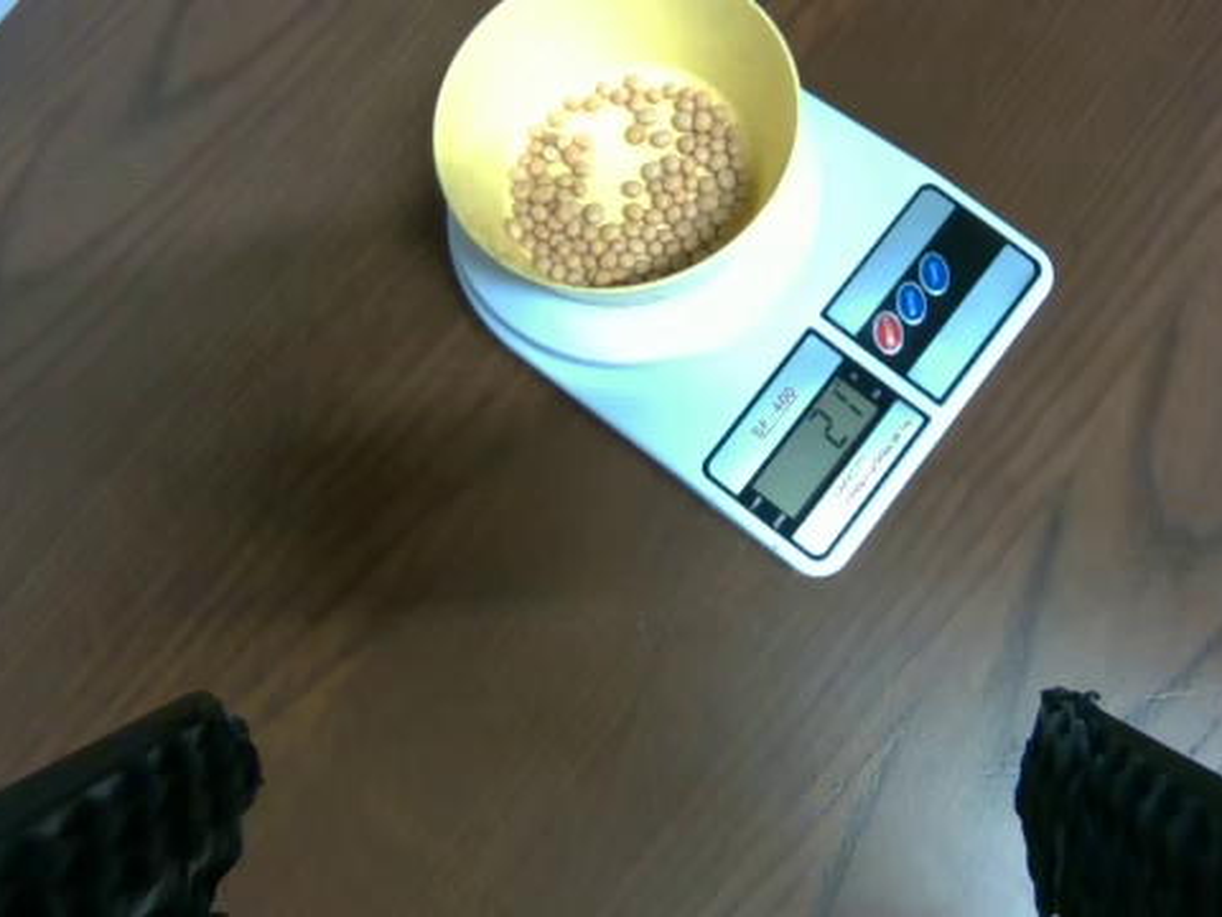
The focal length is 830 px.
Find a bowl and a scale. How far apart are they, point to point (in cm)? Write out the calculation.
Bowl: pixel (548, 47), depth ≈ 29.3 cm
Scale: pixel (793, 378), depth ≈ 30.3 cm
Difference in the image plane ≈ 14.7 cm
Depth difference = 30.3 - 29.3 = 1.0 cm
Total distance = √(difference in the image plane² + depth difference²) = √(14.7² + 1.0²) = 14.7 cm
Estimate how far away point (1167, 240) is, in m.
0.319
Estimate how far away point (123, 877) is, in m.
0.075
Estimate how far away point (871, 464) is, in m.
0.298
